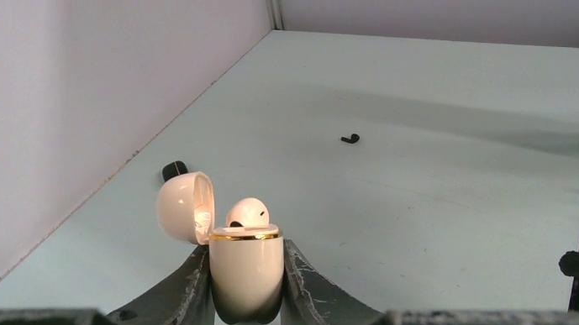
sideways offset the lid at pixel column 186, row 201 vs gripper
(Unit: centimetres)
1.8 cm left
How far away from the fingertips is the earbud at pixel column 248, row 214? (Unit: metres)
0.028 m
